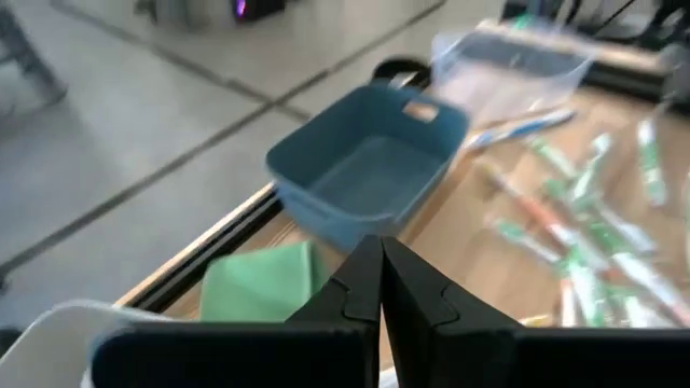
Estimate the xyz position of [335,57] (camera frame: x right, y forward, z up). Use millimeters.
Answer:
(-85, 2636, 1052)

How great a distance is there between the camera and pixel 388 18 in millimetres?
3134

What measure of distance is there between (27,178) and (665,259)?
7.929 feet

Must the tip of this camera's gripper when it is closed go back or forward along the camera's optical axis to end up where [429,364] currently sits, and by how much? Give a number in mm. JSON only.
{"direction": "back", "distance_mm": 49}

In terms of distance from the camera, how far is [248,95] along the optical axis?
7.512 ft

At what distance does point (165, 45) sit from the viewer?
291.1 centimetres

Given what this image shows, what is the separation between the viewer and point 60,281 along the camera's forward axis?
1.329 metres

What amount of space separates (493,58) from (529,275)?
1.466 ft

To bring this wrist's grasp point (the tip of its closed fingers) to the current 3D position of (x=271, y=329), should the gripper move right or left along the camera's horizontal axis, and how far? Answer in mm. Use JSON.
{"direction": "left", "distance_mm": 18}

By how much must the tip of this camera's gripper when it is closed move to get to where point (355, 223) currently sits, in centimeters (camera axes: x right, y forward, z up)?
(-0.3, 17.5, -0.3)

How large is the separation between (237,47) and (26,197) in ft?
5.937

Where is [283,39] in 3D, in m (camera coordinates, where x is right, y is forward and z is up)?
(-0.539, 2.927, 1.325)

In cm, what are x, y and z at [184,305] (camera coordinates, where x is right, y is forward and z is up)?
(-14.6, 31.2, -9.8)

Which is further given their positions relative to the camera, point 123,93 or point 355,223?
point 123,93

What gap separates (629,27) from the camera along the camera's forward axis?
2.193 metres

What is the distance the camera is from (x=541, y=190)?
15.83 inches

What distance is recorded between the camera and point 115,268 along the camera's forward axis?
1361mm

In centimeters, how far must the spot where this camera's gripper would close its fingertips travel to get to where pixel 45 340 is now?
24.5

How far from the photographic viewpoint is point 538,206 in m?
0.381

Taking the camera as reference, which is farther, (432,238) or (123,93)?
(123,93)

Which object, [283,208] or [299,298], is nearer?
[299,298]

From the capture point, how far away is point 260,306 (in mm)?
295

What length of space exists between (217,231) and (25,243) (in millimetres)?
1669

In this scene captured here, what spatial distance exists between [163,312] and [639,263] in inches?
17.06

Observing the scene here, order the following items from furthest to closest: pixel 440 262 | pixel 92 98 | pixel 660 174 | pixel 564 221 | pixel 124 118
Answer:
pixel 92 98 → pixel 124 118 → pixel 660 174 → pixel 564 221 → pixel 440 262

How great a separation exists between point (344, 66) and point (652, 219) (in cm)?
239.5

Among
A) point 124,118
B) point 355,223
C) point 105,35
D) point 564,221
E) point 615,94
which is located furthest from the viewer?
point 105,35
